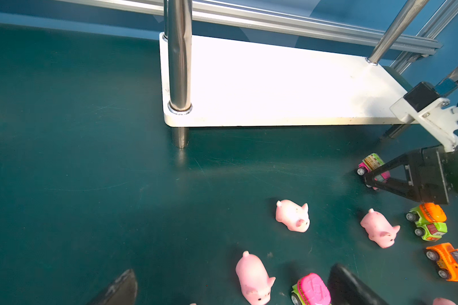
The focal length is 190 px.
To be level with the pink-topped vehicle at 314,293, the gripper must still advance 5.5 cm.
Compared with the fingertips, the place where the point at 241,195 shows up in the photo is higher.
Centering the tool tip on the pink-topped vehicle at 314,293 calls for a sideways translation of 8.5 cm to the right.
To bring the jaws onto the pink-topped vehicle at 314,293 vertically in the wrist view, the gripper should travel 10.4 cm down.
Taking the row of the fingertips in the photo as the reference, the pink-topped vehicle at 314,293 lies below it.
